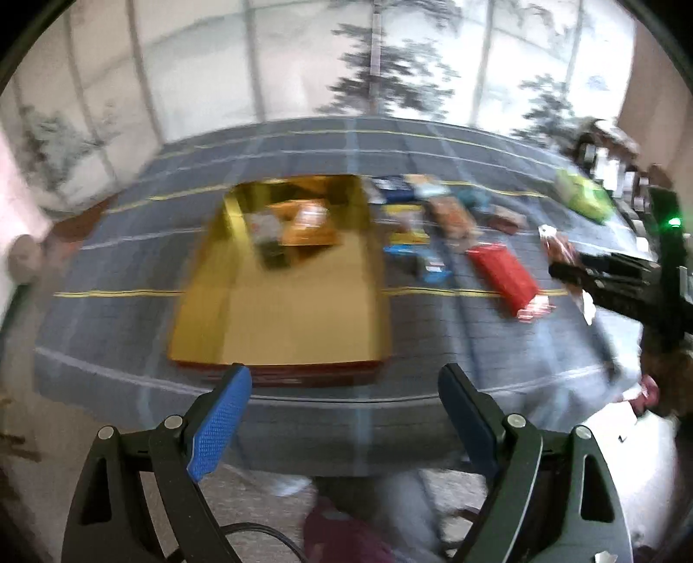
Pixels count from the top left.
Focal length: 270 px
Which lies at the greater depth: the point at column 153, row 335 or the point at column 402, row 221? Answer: the point at column 402, row 221
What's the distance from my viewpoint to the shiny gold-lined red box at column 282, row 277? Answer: 279 millimeters
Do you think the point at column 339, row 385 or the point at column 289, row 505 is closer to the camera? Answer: the point at column 339, row 385
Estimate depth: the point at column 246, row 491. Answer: 614 millimeters
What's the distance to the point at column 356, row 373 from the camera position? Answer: 190 millimeters
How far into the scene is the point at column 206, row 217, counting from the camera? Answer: 345 millimeters
